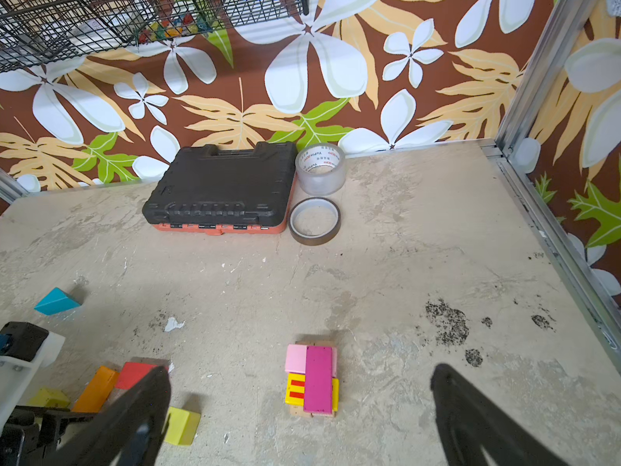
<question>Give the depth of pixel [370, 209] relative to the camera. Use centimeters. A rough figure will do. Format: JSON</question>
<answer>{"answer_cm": 47}</answer>
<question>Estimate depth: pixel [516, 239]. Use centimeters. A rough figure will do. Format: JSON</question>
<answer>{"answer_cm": 40}</answer>
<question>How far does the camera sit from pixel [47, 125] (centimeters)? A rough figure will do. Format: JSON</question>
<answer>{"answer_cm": 54}</answer>
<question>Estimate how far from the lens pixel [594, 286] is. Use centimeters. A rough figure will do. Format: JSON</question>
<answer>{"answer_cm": 39}</answer>
